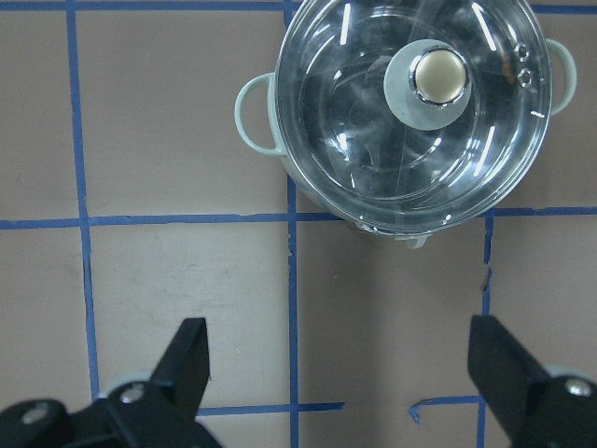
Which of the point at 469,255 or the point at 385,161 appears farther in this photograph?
the point at 469,255

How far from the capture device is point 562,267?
543mm

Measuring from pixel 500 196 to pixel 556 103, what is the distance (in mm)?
228

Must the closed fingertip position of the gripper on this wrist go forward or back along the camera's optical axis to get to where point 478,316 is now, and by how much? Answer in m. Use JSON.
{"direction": "back", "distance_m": 0.019}

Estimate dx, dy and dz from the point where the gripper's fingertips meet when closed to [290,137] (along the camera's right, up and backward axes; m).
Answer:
(-0.025, 0.112, -0.220)

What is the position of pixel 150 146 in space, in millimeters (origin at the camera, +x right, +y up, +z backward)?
(-178, 88, -500)

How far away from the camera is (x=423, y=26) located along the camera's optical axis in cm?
42.1

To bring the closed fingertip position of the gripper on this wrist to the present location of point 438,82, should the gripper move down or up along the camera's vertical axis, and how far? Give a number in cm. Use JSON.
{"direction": "up", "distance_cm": 14.0}

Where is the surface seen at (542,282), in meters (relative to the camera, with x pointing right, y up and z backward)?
(0.294, -0.075, -0.543)

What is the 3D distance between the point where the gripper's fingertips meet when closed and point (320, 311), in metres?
0.38

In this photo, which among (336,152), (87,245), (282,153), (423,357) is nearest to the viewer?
(282,153)

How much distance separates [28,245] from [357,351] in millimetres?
408

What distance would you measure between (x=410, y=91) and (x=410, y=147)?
5.27 inches

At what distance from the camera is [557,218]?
0.54 m

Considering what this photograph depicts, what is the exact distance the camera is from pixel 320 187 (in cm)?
37.9

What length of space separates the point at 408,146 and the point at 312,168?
12.5 cm

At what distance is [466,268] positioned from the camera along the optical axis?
53.6 centimetres

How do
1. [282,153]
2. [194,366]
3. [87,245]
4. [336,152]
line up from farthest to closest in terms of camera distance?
[87,245], [336,152], [282,153], [194,366]

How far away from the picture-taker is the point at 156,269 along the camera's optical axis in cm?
51.5

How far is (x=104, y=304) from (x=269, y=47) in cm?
35.6

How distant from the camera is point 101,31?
48.4cm

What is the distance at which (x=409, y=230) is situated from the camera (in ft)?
1.27

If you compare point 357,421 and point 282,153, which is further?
point 357,421

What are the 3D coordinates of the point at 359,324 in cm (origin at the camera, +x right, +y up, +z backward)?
(6.5, -12.5, -53.5)

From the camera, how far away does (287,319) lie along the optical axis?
530 millimetres

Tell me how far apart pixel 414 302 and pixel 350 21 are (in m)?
0.33

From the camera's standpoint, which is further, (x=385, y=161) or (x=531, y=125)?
(x=385, y=161)
